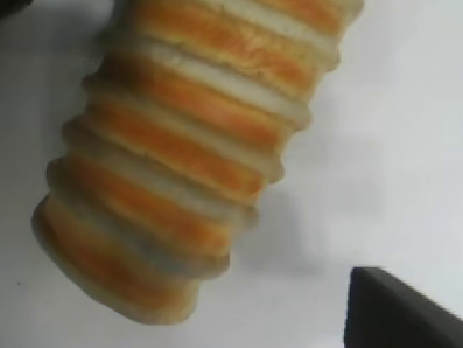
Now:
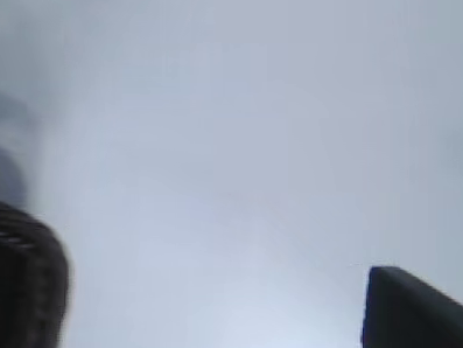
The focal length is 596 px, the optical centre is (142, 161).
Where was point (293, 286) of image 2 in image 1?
out of view
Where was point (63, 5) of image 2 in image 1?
out of view
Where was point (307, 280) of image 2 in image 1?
out of view
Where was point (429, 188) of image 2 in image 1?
out of view
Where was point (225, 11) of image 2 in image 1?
out of view
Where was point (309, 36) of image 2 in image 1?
out of view
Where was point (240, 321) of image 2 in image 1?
out of view
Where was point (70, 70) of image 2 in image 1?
out of view
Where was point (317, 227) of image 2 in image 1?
out of view
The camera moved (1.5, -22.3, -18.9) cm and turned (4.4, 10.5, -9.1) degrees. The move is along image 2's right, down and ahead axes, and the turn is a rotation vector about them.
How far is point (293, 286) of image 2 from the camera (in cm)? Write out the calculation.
Same point in image 1: out of view, so can't triangulate
Depth by eye ≈ 38.8 cm
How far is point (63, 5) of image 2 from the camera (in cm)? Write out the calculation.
Same point in image 1: out of view, so can't triangulate
Depth by eye ≈ 40.1 cm
